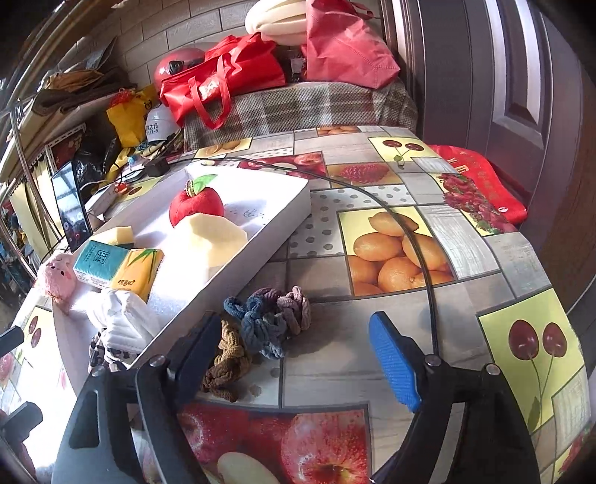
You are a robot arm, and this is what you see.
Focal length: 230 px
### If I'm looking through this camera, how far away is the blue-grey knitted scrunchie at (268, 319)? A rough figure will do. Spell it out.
One hundred twenty-nine millimetres

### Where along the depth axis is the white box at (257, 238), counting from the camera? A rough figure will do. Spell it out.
One hundred eighty-four millimetres

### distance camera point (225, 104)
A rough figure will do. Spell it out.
Five hundred ten millimetres

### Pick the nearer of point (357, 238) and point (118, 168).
Point (357, 238)

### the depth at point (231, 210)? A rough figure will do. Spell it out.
Two hundred eighty-seven millimetres

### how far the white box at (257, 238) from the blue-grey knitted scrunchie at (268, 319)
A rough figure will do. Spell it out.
Seventy-six millimetres

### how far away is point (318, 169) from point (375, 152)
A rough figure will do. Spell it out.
One hundred twenty-four millimetres

